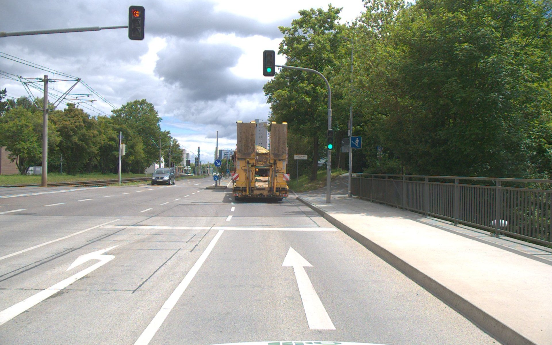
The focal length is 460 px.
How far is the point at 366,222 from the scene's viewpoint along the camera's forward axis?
41.2ft

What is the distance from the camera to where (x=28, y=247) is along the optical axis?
359 inches

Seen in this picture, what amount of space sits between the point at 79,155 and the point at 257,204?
4481 centimetres

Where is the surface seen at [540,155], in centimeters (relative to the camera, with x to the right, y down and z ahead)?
(1142, -61, 2040)

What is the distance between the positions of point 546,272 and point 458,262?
1.17 meters

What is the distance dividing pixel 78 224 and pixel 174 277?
23.3 feet

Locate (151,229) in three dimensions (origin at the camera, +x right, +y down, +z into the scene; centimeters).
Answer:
(-331, 146, 1195)

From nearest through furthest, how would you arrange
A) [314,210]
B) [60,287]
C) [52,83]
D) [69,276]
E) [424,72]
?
[60,287]
[69,276]
[424,72]
[314,210]
[52,83]

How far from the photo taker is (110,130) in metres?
70.4

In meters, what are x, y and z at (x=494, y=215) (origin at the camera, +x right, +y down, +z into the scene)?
(4.71, 0.96, 10.18)

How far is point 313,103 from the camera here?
1333 inches

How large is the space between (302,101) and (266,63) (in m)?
13.4

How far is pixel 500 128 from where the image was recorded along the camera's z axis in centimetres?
1588

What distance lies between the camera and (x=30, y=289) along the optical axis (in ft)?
19.7

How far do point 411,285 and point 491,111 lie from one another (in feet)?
35.4

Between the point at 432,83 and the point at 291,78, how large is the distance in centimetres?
1794

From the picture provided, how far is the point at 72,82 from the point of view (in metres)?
32.2

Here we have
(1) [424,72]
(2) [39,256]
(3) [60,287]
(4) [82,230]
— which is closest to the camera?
(3) [60,287]

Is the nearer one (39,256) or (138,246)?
(39,256)

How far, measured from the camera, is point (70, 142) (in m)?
54.2

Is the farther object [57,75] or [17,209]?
[57,75]

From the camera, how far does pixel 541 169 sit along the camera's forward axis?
19853mm
